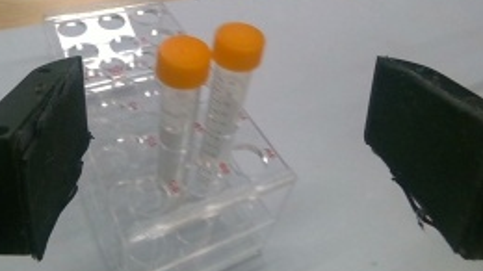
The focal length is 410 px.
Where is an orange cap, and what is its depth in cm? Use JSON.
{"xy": [184, 52], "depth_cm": 15.1}
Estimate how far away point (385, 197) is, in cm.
25.7
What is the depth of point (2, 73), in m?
0.308
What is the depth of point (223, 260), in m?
0.210
